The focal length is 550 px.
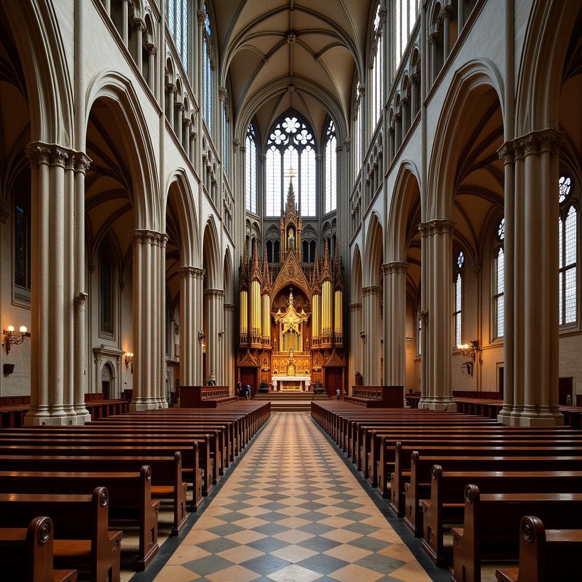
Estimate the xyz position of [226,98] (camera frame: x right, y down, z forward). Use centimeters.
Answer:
(-402, -1198, 3447)

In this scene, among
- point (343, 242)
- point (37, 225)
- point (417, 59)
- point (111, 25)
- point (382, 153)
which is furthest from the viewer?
point (343, 242)

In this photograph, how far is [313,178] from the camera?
42688 millimetres

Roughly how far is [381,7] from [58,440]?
23337 mm

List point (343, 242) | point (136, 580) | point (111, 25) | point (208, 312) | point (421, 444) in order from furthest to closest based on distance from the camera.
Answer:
point (343, 242) → point (208, 312) → point (111, 25) → point (421, 444) → point (136, 580)

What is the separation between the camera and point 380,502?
7.38m

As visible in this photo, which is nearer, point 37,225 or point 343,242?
point 37,225

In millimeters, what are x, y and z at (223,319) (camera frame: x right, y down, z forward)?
(-4031, 1670, 32844)

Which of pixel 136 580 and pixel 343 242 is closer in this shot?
pixel 136 580

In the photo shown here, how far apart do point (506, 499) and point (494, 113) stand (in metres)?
14.7

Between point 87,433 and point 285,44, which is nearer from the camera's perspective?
point 87,433

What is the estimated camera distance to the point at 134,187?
16484 mm

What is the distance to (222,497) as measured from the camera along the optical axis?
7801 mm

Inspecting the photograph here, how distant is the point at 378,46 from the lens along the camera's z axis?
26.0 metres

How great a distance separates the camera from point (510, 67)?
36.7 feet

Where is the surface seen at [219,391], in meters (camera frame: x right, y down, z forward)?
(-3.42, 4.77, 26.33)

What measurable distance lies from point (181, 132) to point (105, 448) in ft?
55.9

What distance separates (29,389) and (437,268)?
14.1m

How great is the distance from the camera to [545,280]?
1035 centimetres

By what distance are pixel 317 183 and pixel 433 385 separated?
28313 mm

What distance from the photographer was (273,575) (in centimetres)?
464

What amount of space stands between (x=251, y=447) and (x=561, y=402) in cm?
1102

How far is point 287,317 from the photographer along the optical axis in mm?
38938
